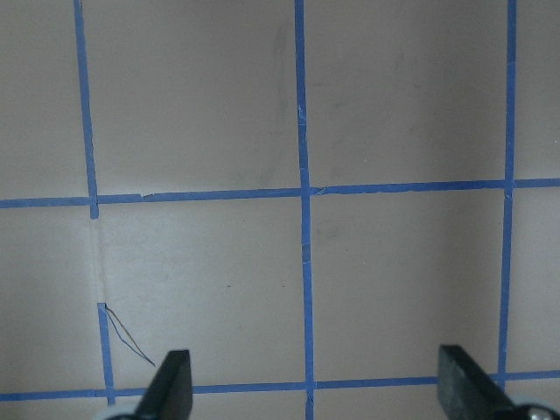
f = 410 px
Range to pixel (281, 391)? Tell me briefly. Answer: That's 0.507 meters.
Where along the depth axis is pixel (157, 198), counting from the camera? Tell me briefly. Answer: About 0.475 meters.
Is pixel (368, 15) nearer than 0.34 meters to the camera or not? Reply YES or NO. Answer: NO
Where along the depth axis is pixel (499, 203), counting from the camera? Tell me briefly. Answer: 0.480 meters from the camera.
